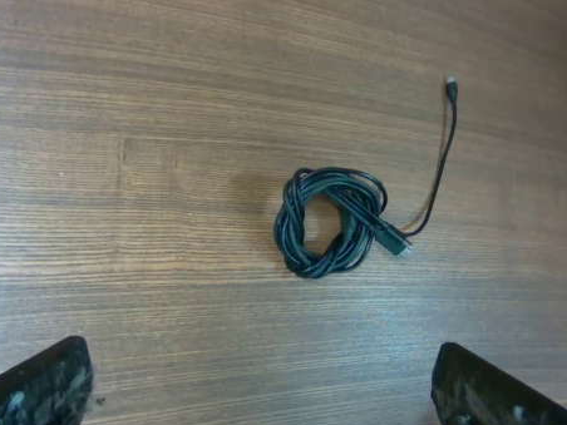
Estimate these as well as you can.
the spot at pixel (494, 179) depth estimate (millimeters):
429
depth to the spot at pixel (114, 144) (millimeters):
279
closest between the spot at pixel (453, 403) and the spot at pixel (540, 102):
spot at pixel (453, 403)
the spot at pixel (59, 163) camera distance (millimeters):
262
